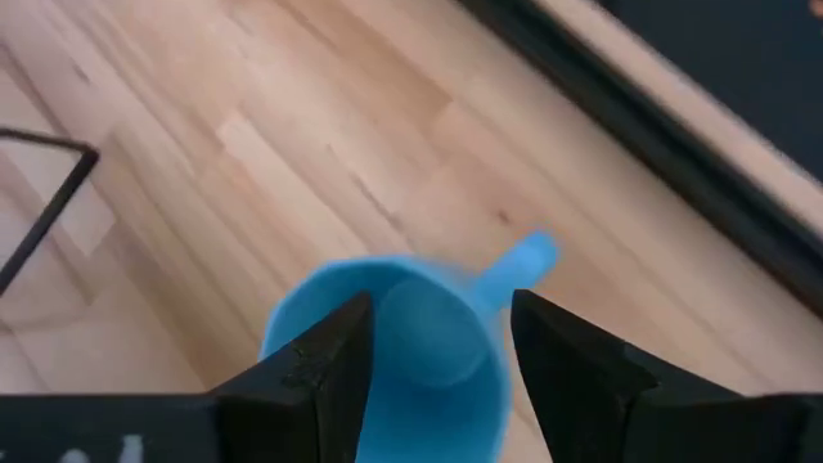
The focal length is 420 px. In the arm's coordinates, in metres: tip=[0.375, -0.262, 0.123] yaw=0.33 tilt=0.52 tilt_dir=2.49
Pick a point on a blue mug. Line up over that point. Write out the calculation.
Blue mug: pixel (439, 405)
Where the gripper would land: (497, 283)
Offset right in the picture ≈ -0.029 m
Offset up in the picture ≈ -0.064 m
Picture right, in the arm's axes = (cos(yaw), sin(yaw)) = (cos(0.33), sin(0.33)) = (0.946, 0.324)
Picture up, in the arm's axes = (-sin(yaw), cos(yaw)) = (-0.324, 0.946)
Move = offset right * picture right + offset up * picture up = -0.029 * (0.946, 0.324) + (-0.064) * (-0.324, 0.946) = (-0.007, -0.070) m
Goal = tip + move = (0.375, -0.262) + (-0.007, -0.070) = (0.368, -0.332) m
Length of the move = sqrt((-0.007)^2 + (-0.070)^2) = 0.070 m
Lined up before moving (within 0.02 m)? 0.070 >= 0.02, so no
